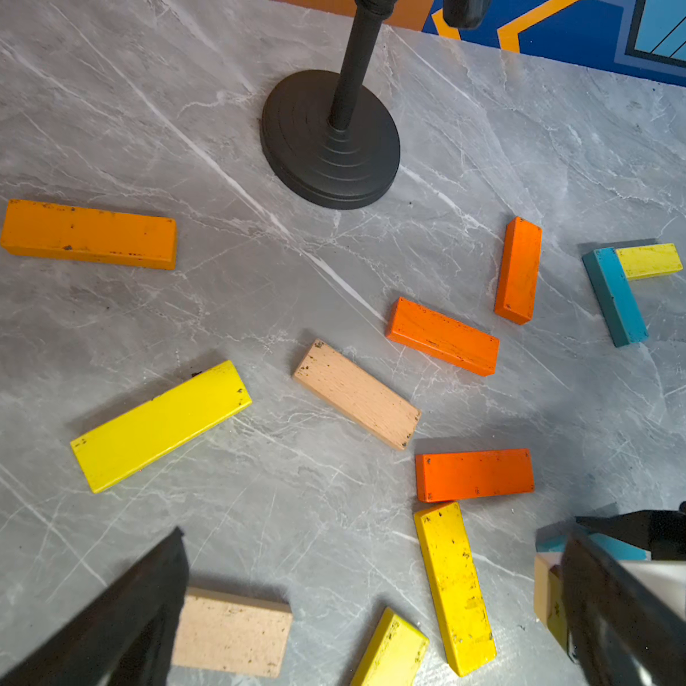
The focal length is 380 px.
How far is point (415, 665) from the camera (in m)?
0.23
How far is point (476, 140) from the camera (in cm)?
37.7
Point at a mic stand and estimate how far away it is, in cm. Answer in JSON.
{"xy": [332, 142], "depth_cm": 29.7}
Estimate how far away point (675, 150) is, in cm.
48.9
